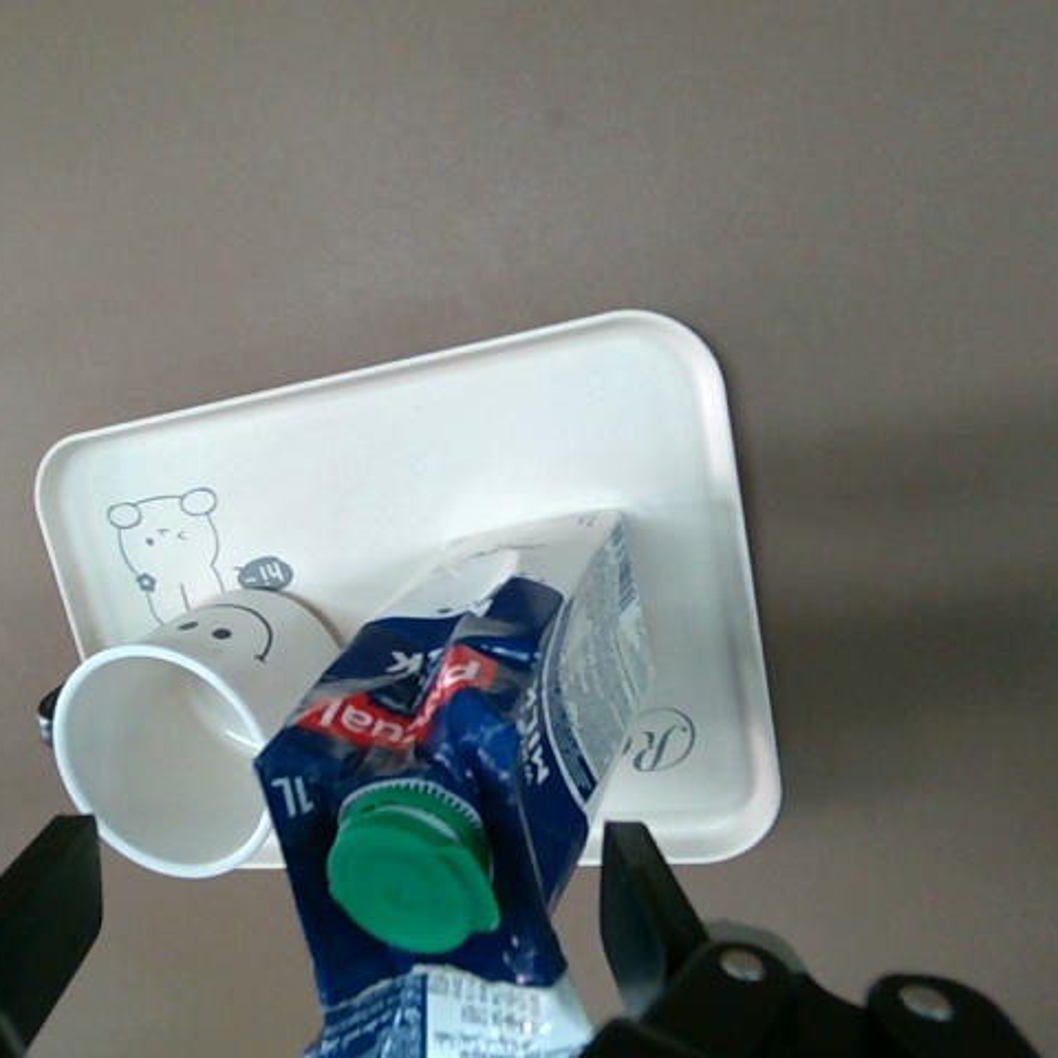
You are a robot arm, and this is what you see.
How wide is the green cap where the fingers would close on it? Round it. Reply in plain English.
Probably around 0.03 metres.

What distance separates the green cap from the camera? Round it. Reply in plain English.
Somewhere near 0.16 metres.

